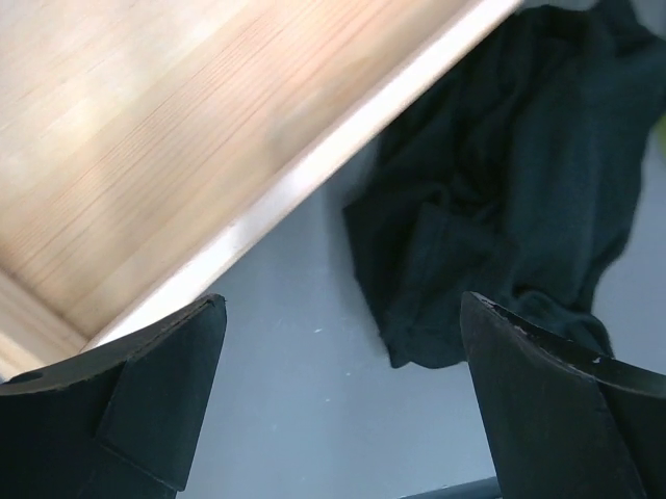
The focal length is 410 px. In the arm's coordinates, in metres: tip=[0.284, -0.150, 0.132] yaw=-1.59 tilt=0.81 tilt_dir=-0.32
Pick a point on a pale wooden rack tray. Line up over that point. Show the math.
Pale wooden rack tray: pixel (170, 125)
Spot straight below the gripper: (288, 261)
Error right in the image ≈ -0.067 m
Error up in the image ≈ 0.082 m
Image right, in the arm's axes = (cos(yaw), sin(yaw)) = (cos(-1.59), sin(-1.59)) = (-0.019, -1.000)
Image up, in the arm's axes = (-sin(yaw), cos(yaw)) = (1.000, -0.019)
Move = error right * image right + error up * image up = -0.067 * (-0.019, -1.000) + 0.082 * (1.000, -0.019) = (0.083, 0.065) m
New position = tip + move = (0.284, -0.150) + (0.083, 0.065) = (0.367, -0.085) m
Length of the move = sqrt(0.083^2 + 0.065^2) = 0.105 m
Lined up to begin with (within 0.02 m)? 0.105 >= 0.02, so no
